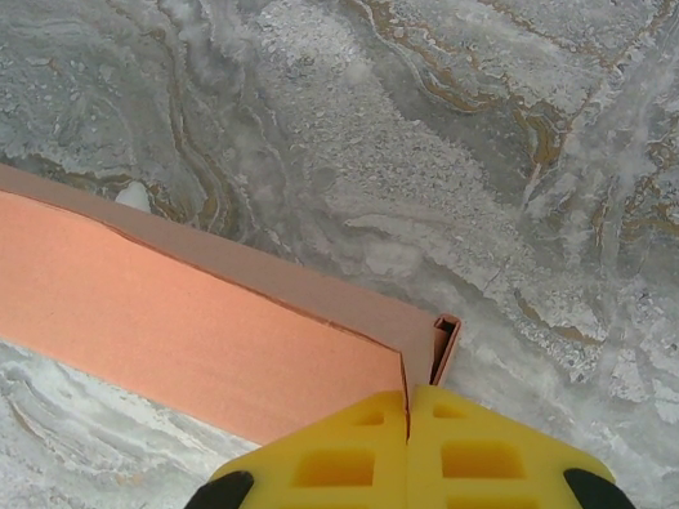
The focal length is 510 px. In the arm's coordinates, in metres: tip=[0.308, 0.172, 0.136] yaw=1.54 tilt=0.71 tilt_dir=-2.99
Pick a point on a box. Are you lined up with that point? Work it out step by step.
Box: pixel (246, 340)
Going straight down, the gripper lands at: (450, 382)
Offset right in the picture: about -0.040 m
Offset up in the picture: about 0.015 m
Picture right, in the arm's axes = (cos(yaw), sin(yaw)) = (cos(1.54), sin(1.54)) = (0.031, 1.000)
Picture up, in the arm's axes = (-sin(yaw), cos(yaw)) = (-1.000, 0.031)
Move = offset right * picture right + offset up * picture up = -0.040 * (0.031, 1.000) + 0.015 * (-1.000, 0.031) = (-0.016, -0.040) m
Target = tip + move = (0.308, 0.172) + (-0.016, -0.040) = (0.292, 0.132) m
Length of the move = sqrt((-0.016)^2 + (-0.040)^2) = 0.043 m
Lined up (within 0.02 m)? 0.043 >= 0.02, so no
